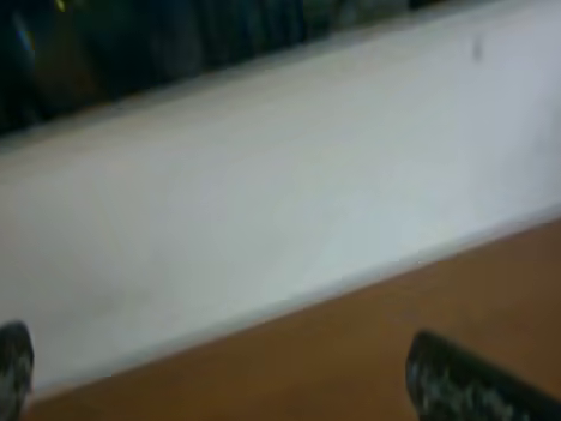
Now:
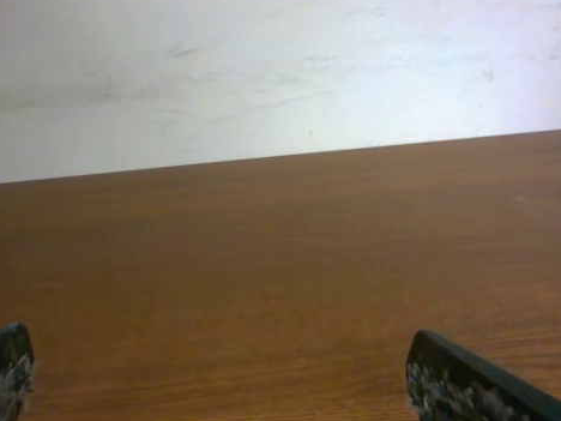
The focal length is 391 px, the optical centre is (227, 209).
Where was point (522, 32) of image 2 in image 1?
[451, 174]
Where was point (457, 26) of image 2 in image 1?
[398, 183]
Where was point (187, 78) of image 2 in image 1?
[175, 279]
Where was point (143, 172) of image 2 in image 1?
[150, 365]
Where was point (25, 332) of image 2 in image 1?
on the gripper
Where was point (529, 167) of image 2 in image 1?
[492, 294]
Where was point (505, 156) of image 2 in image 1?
[469, 281]
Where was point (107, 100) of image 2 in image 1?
[104, 314]
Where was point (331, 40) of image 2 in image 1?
[295, 219]
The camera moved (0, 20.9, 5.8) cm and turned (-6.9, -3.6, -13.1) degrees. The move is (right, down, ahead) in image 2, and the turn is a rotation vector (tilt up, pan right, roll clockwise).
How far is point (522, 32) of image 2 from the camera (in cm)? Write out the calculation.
Same point in image 1: (451, 174)
Lens distortion: small
With the camera's turn undone = (451, 174) rotated by (6.9, 3.6, 13.1) degrees = (495, 182)
Parallax in y = 182 − 32 = 150 px
Pixels from centre = 182 − 209 = -27 px
Depth = (focal length × move down − pixels from centre × move ahead) / parallax = (391 × 20.9 − (-27) × 5.8) / 150 = (8171.9 − (-156.6)) / 150 = 8328.5 / 150 = 55.5 cm
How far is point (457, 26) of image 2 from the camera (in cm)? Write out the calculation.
Same point in image 1: (398, 183)
Lens distortion: small
With the camera's turn undone = (398, 183) rotated by (6.9, 3.6, 13.1) degrees = (437, 178)
Parallax in y = 178 − 26 = 152 px
Pixels from centre = 178 − 209 = -31 px
Depth = (focal length × move down − pixels from centre × move ahead) / parallax = (391 × 20.9 − (-31) × 5.8) / 152 = (8171.9 − (-179.8)) / 152 = 8351.7 / 152 = 54.9 cm
